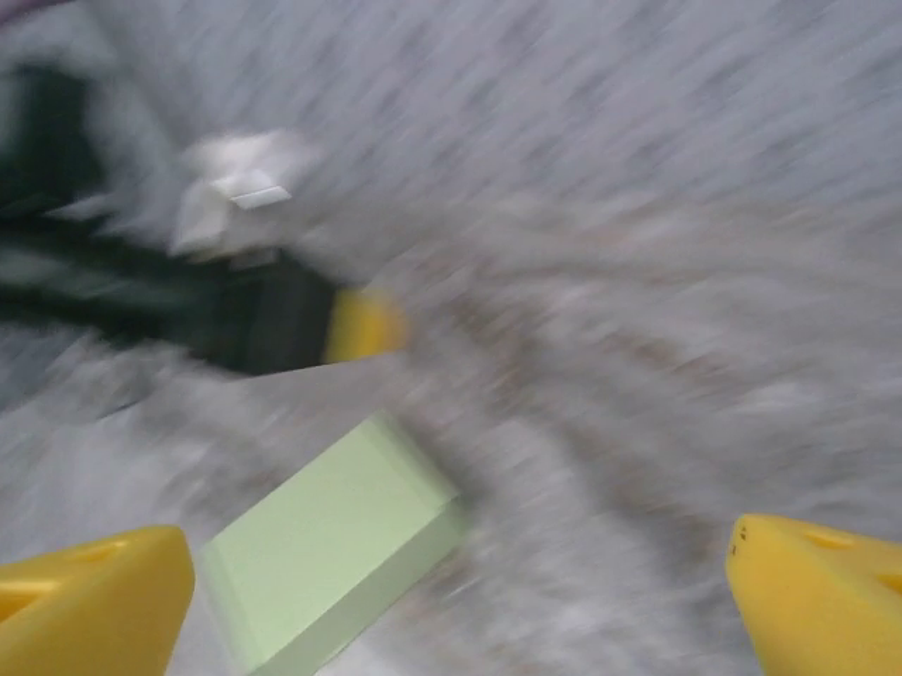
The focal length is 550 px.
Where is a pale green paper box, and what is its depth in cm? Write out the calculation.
Position in the image: (305, 571)
Endpoints: (275, 490), (379, 615)
Apparent span = sqrt((379 - 275)**2 + (615 - 490)**2) = 163 px
Real span ~ 11.0 cm
Distance from the camera = focal length * real span / apparent span = 550 * 11.0 / 163 = 37.1 cm
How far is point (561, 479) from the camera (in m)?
0.382
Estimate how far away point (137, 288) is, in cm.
25.3
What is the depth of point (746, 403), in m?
0.383
